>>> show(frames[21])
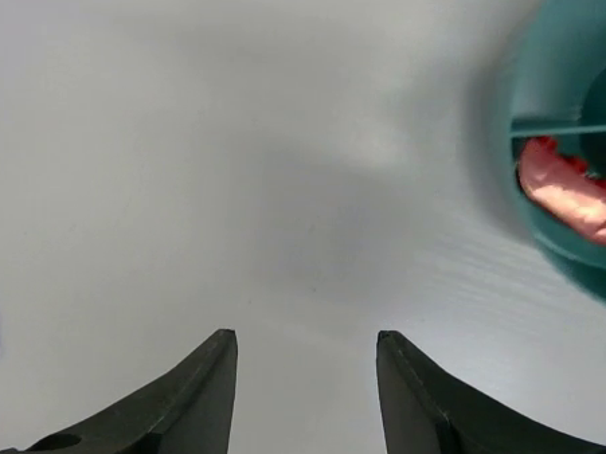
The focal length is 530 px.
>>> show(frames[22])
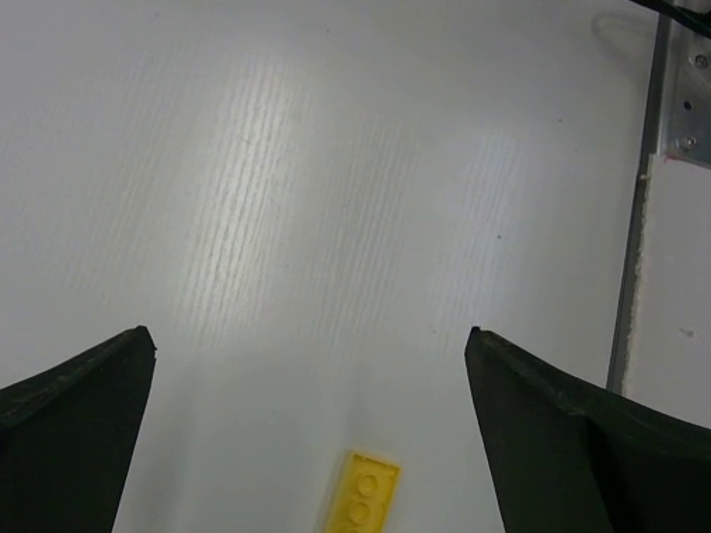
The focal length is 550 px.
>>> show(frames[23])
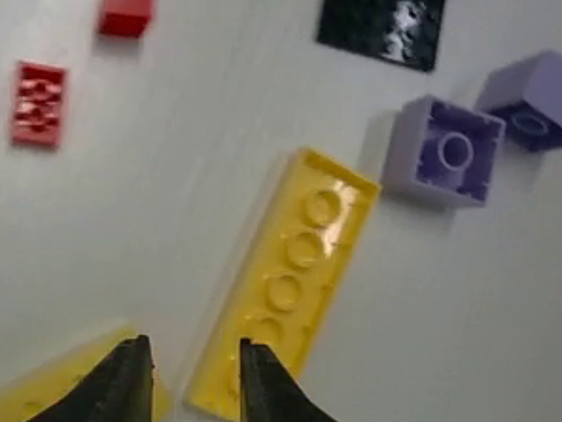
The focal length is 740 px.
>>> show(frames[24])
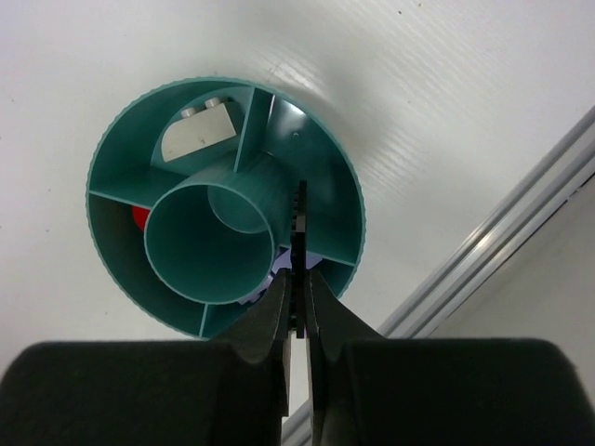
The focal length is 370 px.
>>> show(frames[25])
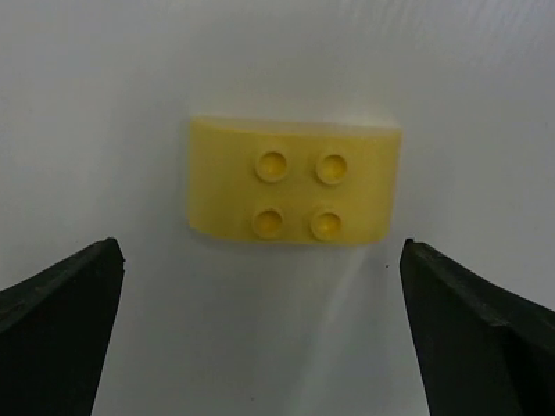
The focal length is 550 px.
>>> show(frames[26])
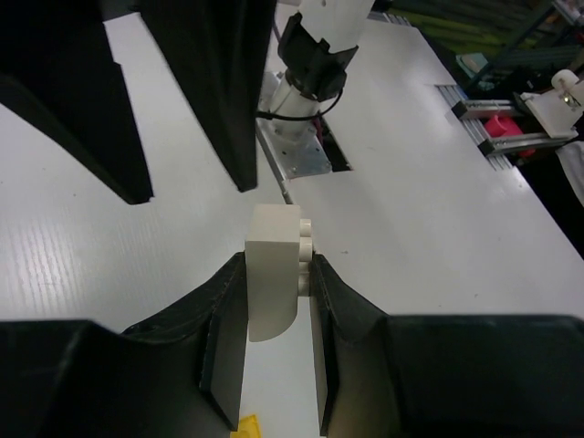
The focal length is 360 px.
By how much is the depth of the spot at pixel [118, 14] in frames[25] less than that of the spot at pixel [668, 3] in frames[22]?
24.7 cm.
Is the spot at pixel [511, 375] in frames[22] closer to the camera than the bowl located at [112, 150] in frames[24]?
Yes.
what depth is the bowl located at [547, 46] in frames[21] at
About 23.6 cm.
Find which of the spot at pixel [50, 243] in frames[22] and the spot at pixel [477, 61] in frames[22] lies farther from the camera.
The spot at pixel [477, 61] in frames[22].
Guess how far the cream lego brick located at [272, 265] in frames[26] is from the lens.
About 12.9 cm.
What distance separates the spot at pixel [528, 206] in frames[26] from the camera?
About 74.1 cm.
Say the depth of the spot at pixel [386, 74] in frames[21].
About 27.9 cm.
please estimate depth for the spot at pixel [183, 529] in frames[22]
About 30.0 cm.
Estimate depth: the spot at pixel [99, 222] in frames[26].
About 36.2 cm.
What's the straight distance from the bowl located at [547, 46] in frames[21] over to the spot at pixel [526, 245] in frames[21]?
About 10.0 cm.
